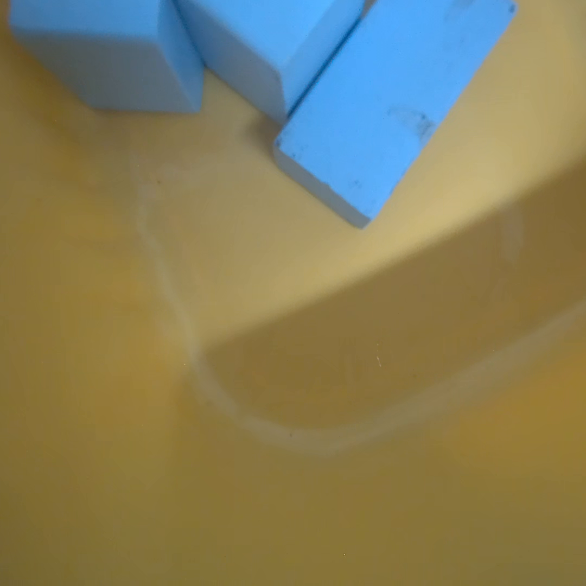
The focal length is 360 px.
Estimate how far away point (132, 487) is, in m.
0.06
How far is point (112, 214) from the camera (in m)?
0.09
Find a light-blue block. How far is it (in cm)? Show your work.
Pixel: (370, 112)
Edge pixels: (342, 46), (442, 118)
Apparent span = sqrt((442 - 342)^2 + (118 - 46)^2) = 123 px
Physical span ≈ 2.8 cm
Distance from the camera = focal length * physical span / apparent span = 360 * 2.8 / 123 = 8.2 cm
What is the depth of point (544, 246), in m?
0.10
